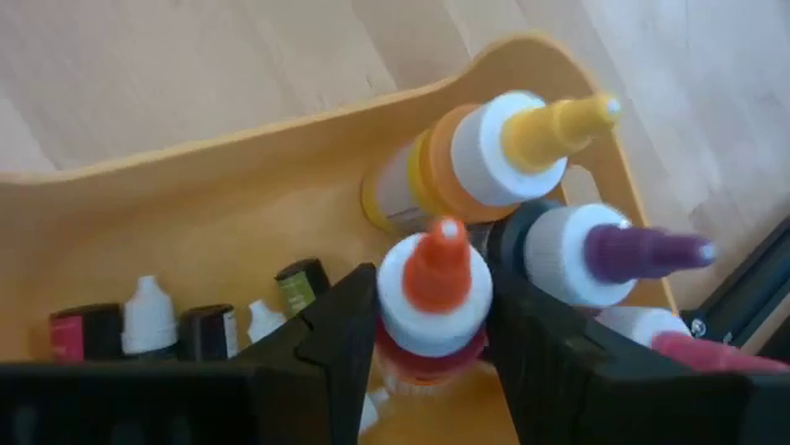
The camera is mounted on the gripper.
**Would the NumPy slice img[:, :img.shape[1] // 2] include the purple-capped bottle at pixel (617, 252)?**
no

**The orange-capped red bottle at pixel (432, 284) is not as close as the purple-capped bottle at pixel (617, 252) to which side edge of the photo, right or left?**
right

